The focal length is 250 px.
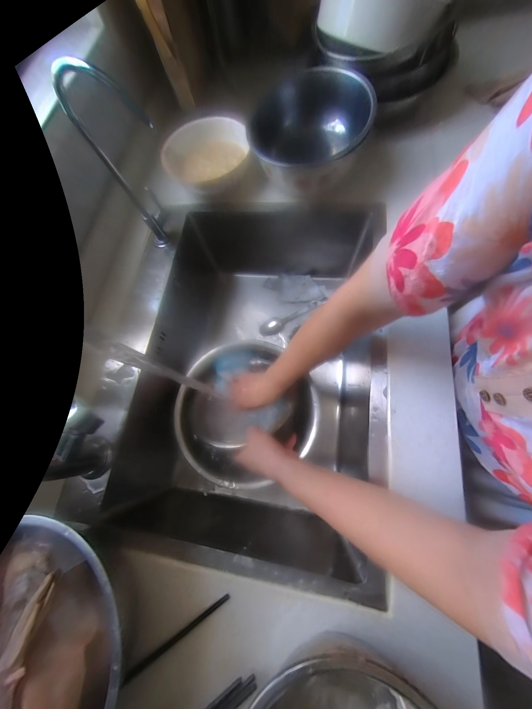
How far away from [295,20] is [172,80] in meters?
0.301

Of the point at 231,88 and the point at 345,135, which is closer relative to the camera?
the point at 345,135

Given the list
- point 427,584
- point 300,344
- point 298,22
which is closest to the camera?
point 427,584

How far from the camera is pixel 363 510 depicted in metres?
0.248

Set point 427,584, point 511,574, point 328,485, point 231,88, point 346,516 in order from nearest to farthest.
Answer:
point 511,574 < point 427,584 < point 346,516 < point 328,485 < point 231,88

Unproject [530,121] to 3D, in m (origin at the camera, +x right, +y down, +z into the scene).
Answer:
(0.135, -0.119, 0.126)

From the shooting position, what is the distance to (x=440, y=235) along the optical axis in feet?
0.584

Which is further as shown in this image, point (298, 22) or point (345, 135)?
point (298, 22)

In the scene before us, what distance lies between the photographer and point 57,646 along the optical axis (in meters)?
0.256

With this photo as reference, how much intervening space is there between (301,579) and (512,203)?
0.403 meters

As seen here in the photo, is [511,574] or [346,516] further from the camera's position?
[346,516]

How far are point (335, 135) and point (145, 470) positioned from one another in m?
0.781

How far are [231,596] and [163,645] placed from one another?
0.094 metres

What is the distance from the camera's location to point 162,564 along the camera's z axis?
1.037 feet

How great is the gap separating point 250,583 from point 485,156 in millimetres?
449

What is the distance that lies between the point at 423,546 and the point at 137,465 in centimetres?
56.0

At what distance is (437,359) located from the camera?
346 mm

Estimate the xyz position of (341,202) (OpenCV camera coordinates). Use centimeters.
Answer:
(15.1, -30.2, 49.2)

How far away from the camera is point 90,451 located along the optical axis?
0.354 m

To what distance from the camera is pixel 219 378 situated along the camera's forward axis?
0.500 m

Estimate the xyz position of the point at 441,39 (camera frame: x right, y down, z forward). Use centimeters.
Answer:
(27.2, -48.8, 38.2)

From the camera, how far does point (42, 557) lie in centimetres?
27.4

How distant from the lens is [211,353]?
0.500 metres
